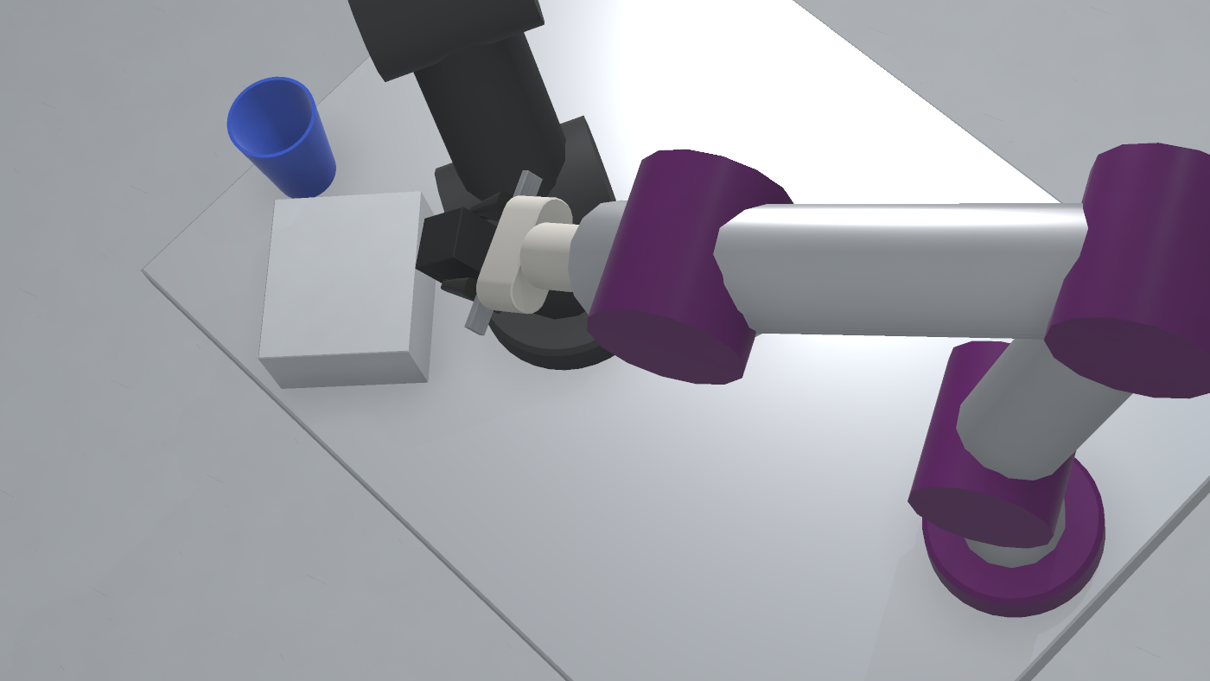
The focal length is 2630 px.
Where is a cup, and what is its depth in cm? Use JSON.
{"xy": [283, 136], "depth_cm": 217.1}
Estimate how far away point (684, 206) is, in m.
1.548
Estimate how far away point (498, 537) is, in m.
2.011
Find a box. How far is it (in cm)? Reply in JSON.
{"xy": [347, 292], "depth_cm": 205.6}
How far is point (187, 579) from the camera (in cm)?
275.3
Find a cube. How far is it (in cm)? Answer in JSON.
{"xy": [454, 245], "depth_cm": 172.7}
